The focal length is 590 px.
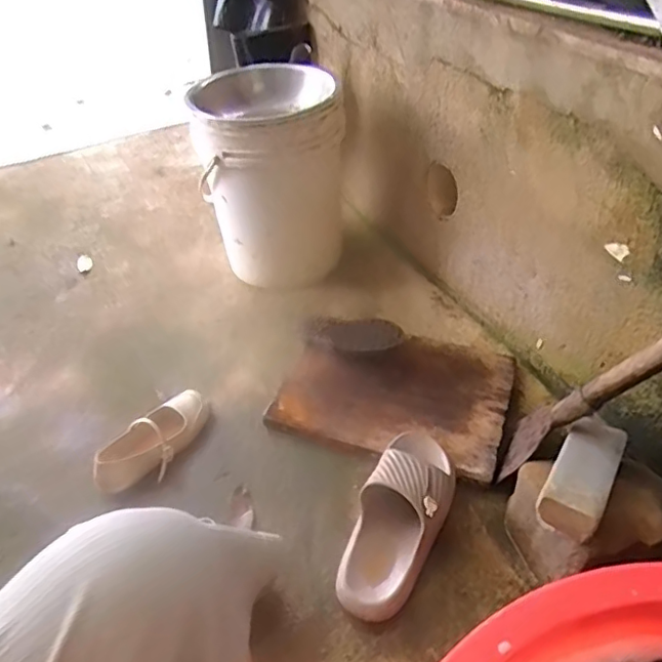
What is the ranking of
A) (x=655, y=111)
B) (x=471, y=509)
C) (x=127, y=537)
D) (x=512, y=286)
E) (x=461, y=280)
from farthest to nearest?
1. (x=461, y=280)
2. (x=512, y=286)
3. (x=471, y=509)
4. (x=655, y=111)
5. (x=127, y=537)

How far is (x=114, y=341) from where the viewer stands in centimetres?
111.8

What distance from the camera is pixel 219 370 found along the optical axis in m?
1.09

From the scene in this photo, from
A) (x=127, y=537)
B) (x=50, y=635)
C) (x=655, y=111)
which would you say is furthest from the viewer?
(x=655, y=111)

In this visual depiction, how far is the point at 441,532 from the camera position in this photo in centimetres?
81.5

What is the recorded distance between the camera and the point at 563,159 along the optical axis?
0.85 meters

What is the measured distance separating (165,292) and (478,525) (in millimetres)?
775

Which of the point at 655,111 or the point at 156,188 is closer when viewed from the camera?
the point at 655,111

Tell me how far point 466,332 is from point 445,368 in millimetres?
121

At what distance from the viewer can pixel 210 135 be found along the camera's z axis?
1.04 metres

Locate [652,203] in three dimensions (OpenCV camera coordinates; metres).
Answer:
(0.402, -0.160, 0.739)

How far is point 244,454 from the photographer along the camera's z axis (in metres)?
0.94

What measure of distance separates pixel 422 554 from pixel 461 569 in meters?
0.06

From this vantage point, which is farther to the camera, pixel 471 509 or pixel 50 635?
pixel 471 509

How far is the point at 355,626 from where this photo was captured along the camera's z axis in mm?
725

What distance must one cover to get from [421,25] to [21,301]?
3.068 feet

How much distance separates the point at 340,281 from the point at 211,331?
0.28 m

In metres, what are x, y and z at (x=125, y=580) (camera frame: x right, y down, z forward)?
(-0.114, 0.139, 0.327)

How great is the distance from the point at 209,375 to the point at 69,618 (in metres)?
0.76

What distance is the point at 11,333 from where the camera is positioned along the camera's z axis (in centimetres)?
113.1

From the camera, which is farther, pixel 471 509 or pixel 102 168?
pixel 102 168

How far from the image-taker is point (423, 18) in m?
1.01

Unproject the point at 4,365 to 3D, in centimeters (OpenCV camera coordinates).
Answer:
(-59.0, 6.2, 106.5)
